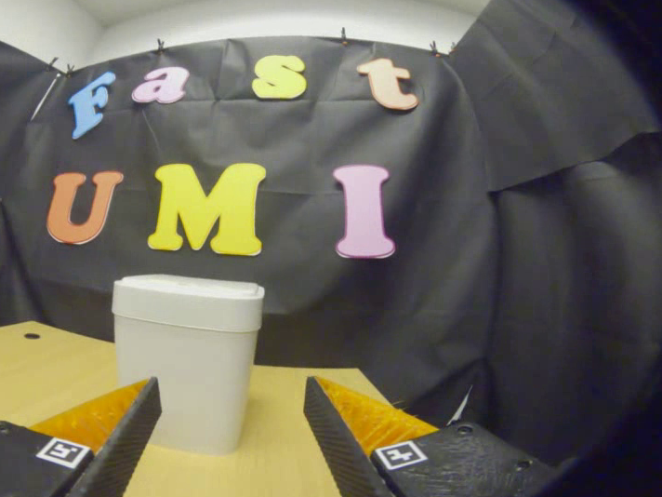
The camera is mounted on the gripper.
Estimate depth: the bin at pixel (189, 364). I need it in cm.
About 30.2cm.
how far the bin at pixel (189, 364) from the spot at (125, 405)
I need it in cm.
About 23.8cm.
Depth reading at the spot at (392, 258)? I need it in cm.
About 84.2cm.
